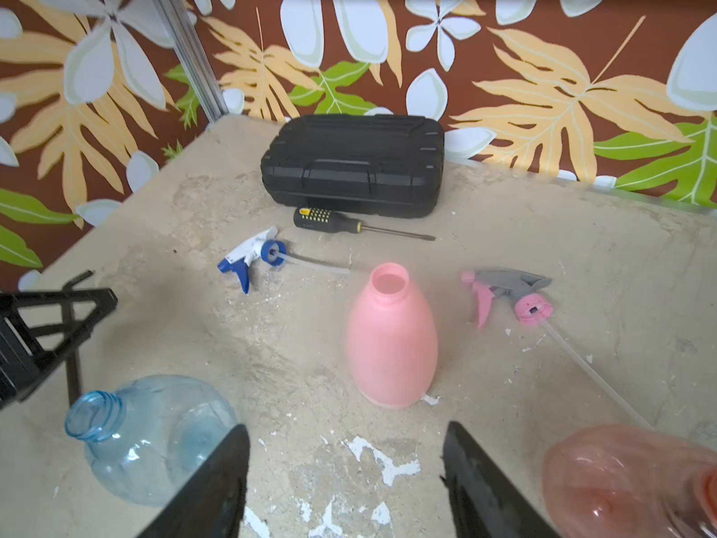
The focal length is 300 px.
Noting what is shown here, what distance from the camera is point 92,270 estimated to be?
1.399 ft

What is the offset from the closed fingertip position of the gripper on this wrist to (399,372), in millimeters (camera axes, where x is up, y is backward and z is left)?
(-22, -135, -35)

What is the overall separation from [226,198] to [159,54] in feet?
1.048

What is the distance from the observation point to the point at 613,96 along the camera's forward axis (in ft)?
1.209

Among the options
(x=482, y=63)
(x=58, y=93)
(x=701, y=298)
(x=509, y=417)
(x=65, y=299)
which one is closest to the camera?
(x=65, y=299)

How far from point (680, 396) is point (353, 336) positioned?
0.291m

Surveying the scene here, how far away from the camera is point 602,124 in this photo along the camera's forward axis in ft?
1.292

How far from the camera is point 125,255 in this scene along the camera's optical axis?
17.20 inches

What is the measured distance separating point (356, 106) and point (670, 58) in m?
0.388

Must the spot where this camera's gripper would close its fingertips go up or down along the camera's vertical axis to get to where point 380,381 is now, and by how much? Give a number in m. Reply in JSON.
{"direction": "down", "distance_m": 0.032}

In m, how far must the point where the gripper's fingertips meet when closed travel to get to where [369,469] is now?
0.204

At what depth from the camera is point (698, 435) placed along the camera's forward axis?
0.259 metres

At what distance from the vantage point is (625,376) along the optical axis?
0.288 metres

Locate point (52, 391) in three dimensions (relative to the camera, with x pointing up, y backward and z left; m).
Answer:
(-0.131, -0.330, 0.353)

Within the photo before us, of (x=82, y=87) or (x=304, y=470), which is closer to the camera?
(x=304, y=470)

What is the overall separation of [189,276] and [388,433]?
0.315 meters

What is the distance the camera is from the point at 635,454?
7.51 inches

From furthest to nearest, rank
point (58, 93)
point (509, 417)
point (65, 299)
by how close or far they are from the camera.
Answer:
point (58, 93), point (509, 417), point (65, 299)

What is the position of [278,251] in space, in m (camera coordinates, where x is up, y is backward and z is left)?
(0.021, -0.395, 0.107)

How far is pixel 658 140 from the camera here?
38.0cm

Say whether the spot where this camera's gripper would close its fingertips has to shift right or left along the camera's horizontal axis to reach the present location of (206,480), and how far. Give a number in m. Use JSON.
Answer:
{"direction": "left", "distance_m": 0.031}

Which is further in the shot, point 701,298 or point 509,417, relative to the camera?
point 701,298

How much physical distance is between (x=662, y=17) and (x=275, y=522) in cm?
56.6

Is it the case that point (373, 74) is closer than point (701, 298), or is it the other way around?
point (701, 298)

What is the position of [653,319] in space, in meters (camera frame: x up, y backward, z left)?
(-0.047, -0.314, -0.292)

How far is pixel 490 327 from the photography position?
1.067 ft

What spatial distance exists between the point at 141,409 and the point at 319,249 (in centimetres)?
25.5
